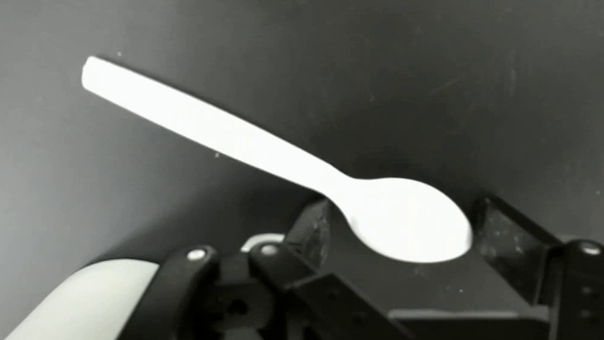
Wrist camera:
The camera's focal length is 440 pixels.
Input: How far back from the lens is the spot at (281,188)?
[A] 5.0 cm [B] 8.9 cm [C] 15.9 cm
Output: [C] 15.9 cm
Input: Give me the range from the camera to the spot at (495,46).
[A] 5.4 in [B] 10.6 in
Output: [A] 5.4 in
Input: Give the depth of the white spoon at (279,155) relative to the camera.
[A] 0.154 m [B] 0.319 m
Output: [A] 0.154 m
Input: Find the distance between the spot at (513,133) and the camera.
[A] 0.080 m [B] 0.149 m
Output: [B] 0.149 m
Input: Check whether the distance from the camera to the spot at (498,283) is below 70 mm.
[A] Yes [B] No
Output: [B] No
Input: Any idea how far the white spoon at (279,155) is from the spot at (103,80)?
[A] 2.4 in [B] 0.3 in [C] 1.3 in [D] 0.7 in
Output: [A] 2.4 in
